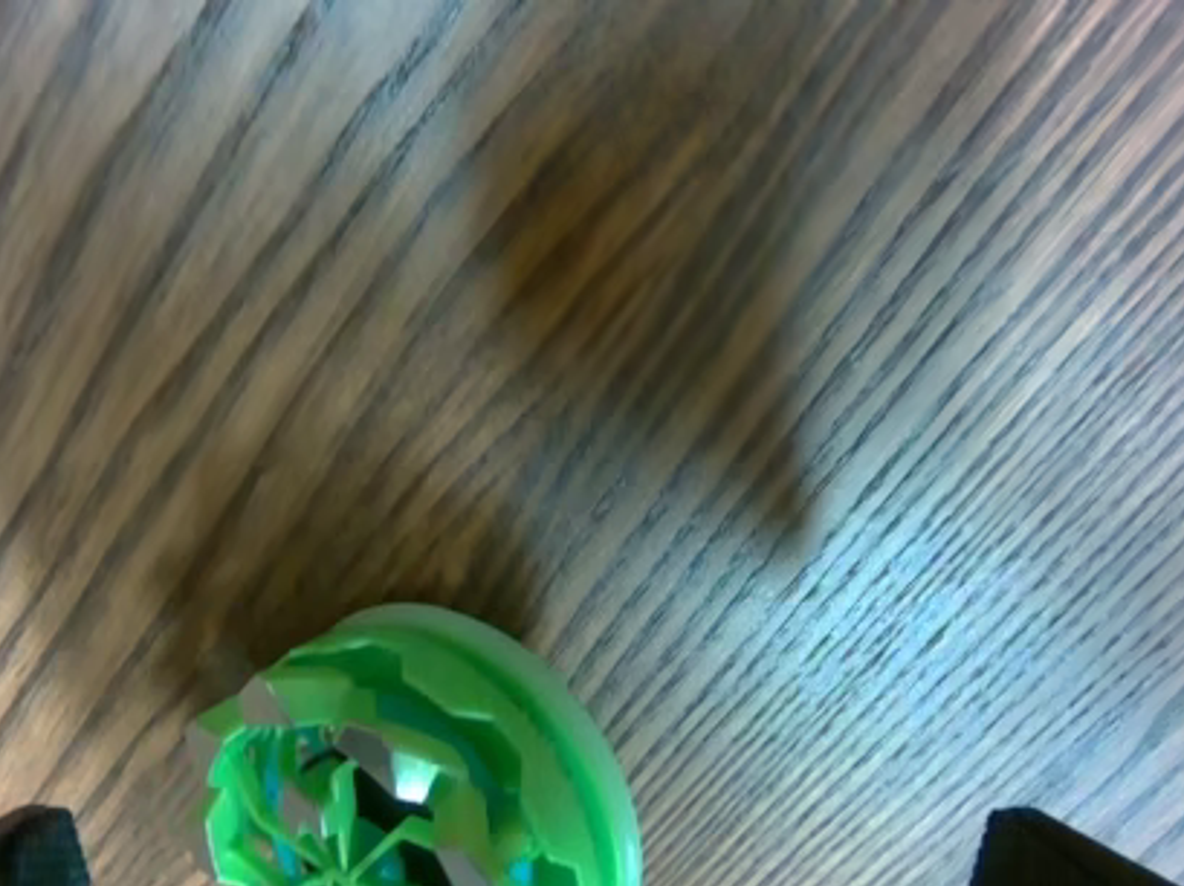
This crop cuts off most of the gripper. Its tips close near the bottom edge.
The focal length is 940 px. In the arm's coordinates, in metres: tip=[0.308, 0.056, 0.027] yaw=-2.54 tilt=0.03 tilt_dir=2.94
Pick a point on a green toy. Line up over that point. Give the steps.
Green toy: pixel (421, 815)
Spot straight below the gripper: (511, 862)
Error right in the picture ≈ -0.009 m
Error up in the picture ≈ 0.003 m
Picture right, in the arm's axes = (cos(yaw), sin(yaw)) = (cos(-2.54), sin(-2.54)) = (-0.824, -0.566)
Picture up, in the arm's axes = (-sin(yaw), cos(yaw)) = (0.566, -0.824)
Move = error right × picture right + error up × picture up = -0.009 × (-0.824, -0.566) + 0.003 × (0.566, -0.824) = (0.009, 0.003) m
New position = tip + move = (0.308, 0.056) + (0.009, 0.003) = (0.317, 0.059) m
Length of the move = √(0.009² + 0.003²) = 0.009 m
Lined up before the move (within 0.02 m)? 0.009 < 0.02, so yes
